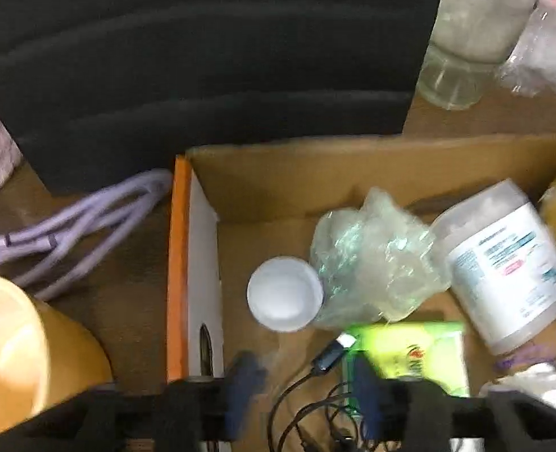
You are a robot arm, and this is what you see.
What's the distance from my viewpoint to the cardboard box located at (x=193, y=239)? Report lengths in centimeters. approx. 20 centimeters
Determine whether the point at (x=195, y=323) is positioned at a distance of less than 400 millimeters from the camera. yep
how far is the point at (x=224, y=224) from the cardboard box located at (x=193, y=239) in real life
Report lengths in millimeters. approx. 64 millimeters
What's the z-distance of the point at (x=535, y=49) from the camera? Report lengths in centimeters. approx. 30 centimeters
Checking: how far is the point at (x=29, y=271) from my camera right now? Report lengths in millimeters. approx. 249 millimeters
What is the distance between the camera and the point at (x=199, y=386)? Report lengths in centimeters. approx. 10 centimeters
